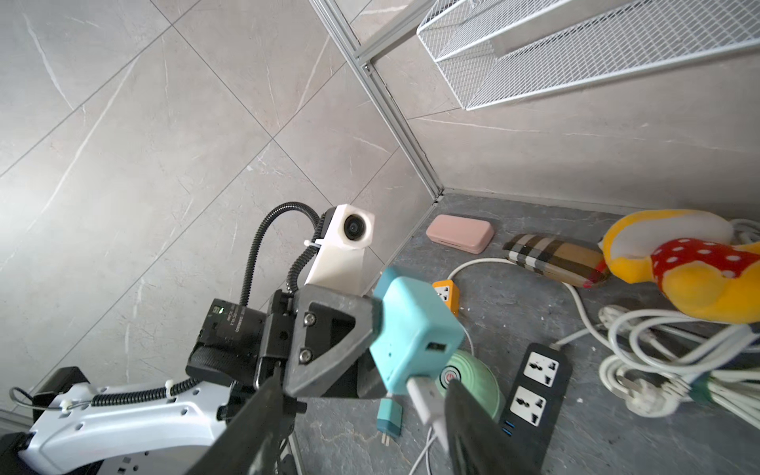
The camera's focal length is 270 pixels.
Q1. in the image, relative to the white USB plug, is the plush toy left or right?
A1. Right

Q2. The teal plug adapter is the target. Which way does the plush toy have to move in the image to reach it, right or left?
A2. Left

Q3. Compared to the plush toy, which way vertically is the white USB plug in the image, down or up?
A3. Down

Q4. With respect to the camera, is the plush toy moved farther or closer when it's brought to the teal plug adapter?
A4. Closer

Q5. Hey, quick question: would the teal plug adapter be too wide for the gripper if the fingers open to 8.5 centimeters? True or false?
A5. False

